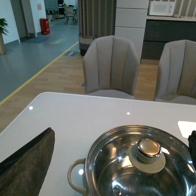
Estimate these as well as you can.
<question>Is the gripper going to be short of the lid knob @ (149, 149) even after moving 9 cm in the direction it points? Return a boolean.</question>
<answer>true</answer>
<question>Determine the left-right offset of the lid knob @ (149, 149) from the fingertips. [centimetres]</question>
<answer>7.0 cm to the right</answer>
